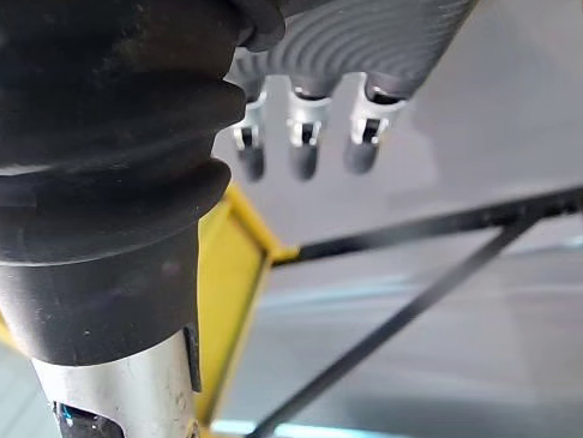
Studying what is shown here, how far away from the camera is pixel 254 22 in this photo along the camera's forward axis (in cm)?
6.5

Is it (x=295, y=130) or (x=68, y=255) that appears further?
(x=295, y=130)

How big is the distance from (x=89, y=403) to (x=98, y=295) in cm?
2.3

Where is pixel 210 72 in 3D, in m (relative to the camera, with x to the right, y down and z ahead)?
(-0.014, -0.025, 0.061)

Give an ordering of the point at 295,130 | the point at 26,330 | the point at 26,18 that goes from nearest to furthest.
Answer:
the point at 26,18 → the point at 26,330 → the point at 295,130

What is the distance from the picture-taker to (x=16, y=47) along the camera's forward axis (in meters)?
0.04

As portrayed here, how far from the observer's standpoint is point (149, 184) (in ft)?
0.19

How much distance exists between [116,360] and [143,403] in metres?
0.01

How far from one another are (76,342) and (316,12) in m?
0.09

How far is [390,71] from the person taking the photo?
5.23 inches

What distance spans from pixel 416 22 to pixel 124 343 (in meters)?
0.11

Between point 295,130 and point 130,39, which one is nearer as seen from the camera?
point 130,39

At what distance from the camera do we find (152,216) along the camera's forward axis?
0.183 feet

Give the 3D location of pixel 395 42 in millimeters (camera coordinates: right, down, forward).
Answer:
(30, -52, 111)

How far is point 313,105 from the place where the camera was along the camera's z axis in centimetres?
16.6

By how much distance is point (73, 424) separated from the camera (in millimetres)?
67

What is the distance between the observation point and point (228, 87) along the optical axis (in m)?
0.07

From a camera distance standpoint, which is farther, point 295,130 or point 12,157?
point 295,130

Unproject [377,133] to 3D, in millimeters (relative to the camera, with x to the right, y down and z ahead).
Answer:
(45, -45, 199)

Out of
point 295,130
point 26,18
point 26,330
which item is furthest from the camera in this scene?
point 295,130

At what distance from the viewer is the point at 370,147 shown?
20.8 centimetres

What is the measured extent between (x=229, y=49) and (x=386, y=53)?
7.0 cm

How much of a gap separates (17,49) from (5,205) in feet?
0.07
